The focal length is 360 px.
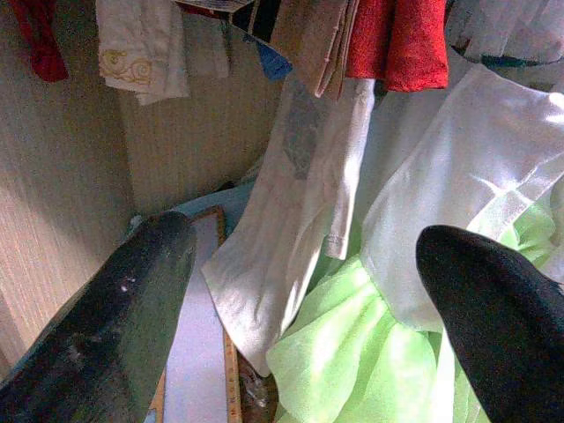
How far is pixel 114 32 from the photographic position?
1.196ft

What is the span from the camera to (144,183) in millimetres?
688

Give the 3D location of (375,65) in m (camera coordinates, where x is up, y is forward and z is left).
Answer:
(0.074, 0.179, -0.046)

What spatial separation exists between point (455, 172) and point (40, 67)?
1.408ft

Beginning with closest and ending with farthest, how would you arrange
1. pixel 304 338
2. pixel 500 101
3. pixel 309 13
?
1. pixel 309 13
2. pixel 500 101
3. pixel 304 338

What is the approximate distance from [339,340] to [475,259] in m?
0.305

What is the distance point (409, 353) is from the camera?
13.37 inches

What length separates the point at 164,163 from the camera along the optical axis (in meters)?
0.661

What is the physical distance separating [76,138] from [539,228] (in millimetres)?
520

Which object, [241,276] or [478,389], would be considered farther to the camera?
[241,276]

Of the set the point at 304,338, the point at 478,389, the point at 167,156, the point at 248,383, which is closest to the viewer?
the point at 478,389

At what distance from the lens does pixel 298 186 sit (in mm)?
448

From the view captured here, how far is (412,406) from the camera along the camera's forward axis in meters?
0.334

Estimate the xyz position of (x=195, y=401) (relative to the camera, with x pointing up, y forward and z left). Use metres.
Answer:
(-0.251, 0.473, 0.119)

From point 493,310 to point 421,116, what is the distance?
0.316 m

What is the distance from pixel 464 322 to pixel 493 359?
1.1 centimetres

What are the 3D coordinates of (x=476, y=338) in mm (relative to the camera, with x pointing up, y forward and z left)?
(-28, 78, -42)

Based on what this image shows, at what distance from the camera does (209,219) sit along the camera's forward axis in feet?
2.184

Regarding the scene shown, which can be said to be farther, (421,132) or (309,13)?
(421,132)

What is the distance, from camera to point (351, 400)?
1.118 feet

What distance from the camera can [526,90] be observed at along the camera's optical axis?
0.866 feet

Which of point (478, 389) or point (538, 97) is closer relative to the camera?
point (478, 389)

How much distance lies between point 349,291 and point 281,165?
0.627 ft
